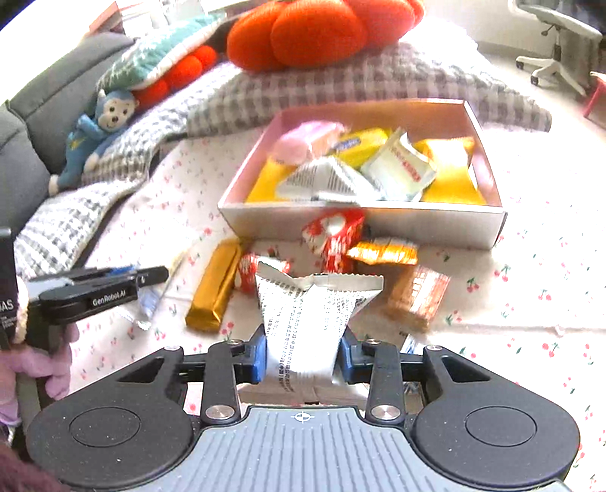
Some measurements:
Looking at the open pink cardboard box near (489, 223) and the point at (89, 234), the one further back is the point at (89, 234).
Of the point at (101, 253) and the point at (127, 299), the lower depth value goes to the point at (127, 299).
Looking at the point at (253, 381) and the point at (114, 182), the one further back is the point at (114, 182).
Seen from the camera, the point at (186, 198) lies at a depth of 377 mm.
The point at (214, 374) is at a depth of 73 mm.
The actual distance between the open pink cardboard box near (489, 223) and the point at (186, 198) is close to 372 mm.
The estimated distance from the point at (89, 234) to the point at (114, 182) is 140 mm.
